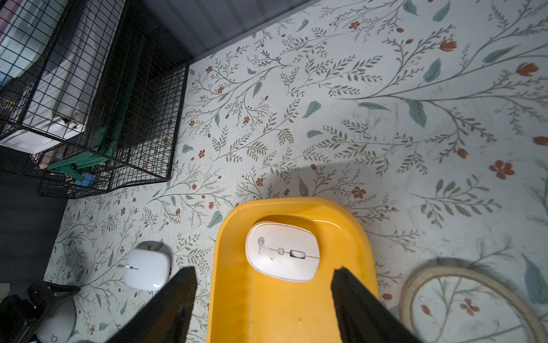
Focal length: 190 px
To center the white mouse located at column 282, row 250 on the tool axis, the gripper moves 1.9 centimeters to the right and 9.3 centimeters down.
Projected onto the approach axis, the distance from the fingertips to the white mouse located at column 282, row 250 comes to 9.8 centimeters.
